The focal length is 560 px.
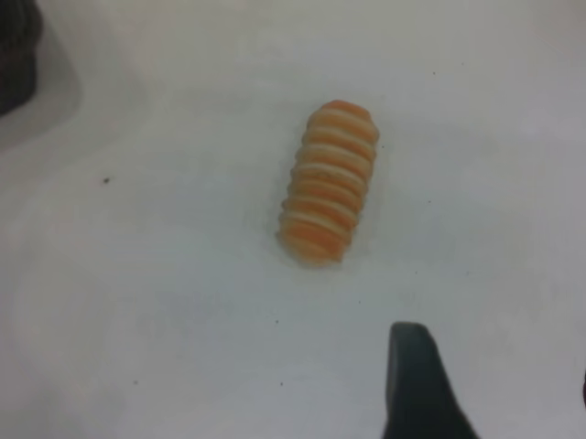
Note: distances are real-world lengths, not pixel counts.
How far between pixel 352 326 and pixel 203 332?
0.376 ft

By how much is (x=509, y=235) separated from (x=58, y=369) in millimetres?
369

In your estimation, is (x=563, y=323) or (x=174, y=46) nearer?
(x=563, y=323)

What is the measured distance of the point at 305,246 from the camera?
418 millimetres

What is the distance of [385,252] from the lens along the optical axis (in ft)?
1.497

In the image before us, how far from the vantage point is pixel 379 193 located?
1.571 ft

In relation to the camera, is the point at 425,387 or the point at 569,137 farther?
the point at 569,137

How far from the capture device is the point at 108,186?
0.477 m

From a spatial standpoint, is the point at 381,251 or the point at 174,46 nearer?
the point at 381,251

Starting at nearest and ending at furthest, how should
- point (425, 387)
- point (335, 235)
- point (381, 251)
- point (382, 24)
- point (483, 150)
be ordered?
point (425, 387) < point (335, 235) < point (381, 251) < point (483, 150) < point (382, 24)

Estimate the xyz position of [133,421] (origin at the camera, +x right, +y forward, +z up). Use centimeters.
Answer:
(-11.0, 40.0, -14.1)

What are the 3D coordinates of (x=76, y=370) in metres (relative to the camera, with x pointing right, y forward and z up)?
(-0.156, 0.414, -0.109)

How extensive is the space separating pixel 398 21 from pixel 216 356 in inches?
14.52

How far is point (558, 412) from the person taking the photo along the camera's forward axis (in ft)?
1.335

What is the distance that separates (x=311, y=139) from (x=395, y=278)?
13.2 centimetres

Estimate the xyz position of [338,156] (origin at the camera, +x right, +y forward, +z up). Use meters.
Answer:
(0.040, 0.444, 0.054)

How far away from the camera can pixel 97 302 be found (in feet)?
1.429

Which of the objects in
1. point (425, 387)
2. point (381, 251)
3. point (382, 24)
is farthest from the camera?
point (382, 24)

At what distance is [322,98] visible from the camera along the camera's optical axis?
0.519m

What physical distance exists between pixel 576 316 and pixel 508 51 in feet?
0.859

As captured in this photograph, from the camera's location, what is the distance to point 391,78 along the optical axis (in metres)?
0.529

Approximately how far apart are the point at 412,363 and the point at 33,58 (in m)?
0.459

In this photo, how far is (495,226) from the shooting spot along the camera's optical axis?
467 mm
